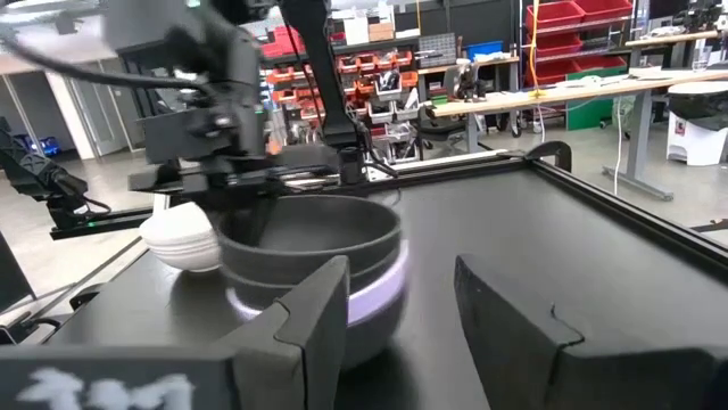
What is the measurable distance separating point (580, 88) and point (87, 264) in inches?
147.01

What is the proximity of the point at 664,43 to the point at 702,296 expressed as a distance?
4.182 m

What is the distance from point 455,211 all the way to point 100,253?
3214 millimetres

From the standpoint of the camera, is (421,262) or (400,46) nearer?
(421,262)

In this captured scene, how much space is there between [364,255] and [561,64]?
165.61 inches

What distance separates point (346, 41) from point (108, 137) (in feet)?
13.738

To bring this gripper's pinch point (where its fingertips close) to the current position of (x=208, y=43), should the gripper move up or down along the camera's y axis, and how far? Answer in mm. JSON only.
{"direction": "up", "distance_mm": 138}

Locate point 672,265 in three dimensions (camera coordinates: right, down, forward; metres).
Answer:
(0.317, 0.062, 0.376)

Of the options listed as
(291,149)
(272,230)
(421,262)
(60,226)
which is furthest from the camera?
(60,226)

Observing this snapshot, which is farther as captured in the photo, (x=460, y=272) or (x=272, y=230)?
(x=272, y=230)

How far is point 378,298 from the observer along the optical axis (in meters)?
0.255

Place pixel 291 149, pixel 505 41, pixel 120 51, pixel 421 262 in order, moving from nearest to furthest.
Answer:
1. pixel 120 51
2. pixel 291 149
3. pixel 421 262
4. pixel 505 41

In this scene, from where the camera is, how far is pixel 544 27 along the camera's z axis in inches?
140.86

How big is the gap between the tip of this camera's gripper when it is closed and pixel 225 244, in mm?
182

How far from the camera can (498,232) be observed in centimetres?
50.8

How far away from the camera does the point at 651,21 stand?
3619mm

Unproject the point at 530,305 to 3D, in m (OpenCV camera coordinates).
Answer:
(0.032, 0.020, 0.072)

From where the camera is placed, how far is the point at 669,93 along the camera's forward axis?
9.110 feet

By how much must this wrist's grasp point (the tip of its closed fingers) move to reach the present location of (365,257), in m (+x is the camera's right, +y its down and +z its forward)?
(-0.011, 0.016, 0.138)

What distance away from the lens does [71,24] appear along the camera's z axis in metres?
4.571

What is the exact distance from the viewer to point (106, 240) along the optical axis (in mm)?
3101

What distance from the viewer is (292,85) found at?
90.71 inches

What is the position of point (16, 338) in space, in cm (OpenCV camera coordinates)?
(-36.8, 14.0, 38.6)

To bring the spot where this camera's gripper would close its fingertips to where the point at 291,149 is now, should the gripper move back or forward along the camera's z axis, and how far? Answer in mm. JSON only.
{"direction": "forward", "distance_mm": 199}

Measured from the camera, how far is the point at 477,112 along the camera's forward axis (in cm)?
239.0

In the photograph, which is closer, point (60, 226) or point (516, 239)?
point (516, 239)

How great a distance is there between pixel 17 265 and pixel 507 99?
3374mm
